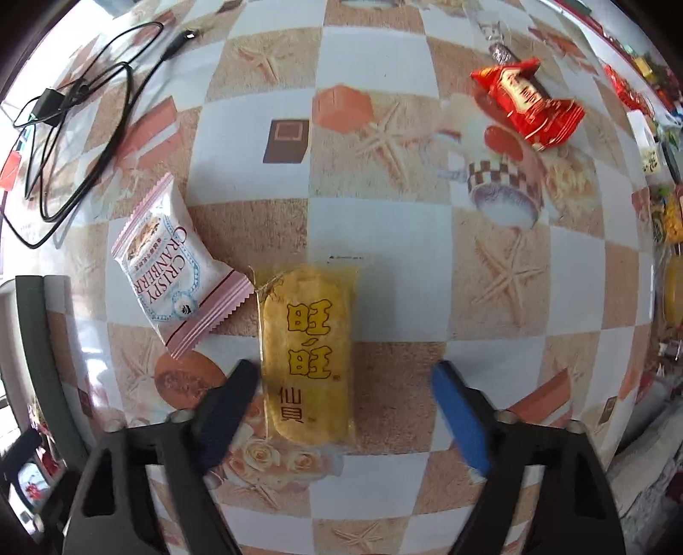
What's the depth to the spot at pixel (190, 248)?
8.8cm.
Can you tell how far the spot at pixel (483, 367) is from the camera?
9.1cm.
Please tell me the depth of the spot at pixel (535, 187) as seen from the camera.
8.6cm.
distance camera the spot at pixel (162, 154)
8.5cm.
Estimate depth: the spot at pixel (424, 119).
8.4cm.
